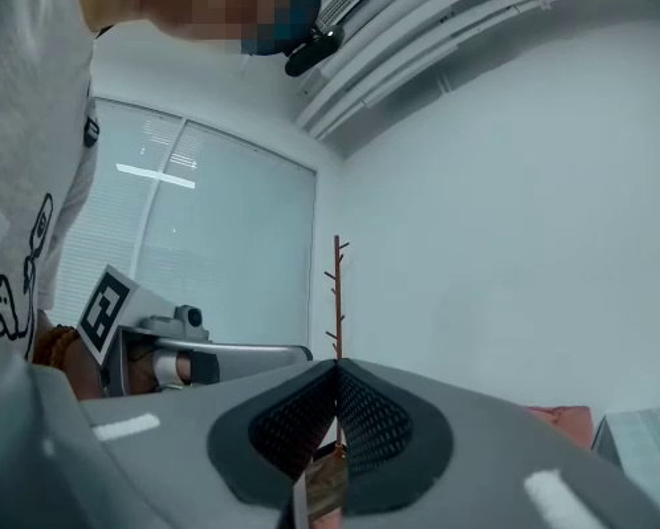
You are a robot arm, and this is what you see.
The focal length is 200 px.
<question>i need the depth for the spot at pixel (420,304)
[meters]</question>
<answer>approximately 1.146 meters</answer>
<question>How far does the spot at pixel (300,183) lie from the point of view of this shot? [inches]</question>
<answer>approximately 66.3 inches</answer>
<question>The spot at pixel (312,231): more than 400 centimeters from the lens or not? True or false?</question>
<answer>false</answer>
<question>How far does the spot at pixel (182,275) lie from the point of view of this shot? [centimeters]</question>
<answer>approximately 109.4 centimeters</answer>
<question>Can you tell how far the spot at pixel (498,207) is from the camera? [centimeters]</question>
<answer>approximately 83.4 centimeters</answer>
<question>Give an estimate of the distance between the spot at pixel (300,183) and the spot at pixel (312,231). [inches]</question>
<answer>approximately 17.2 inches</answer>
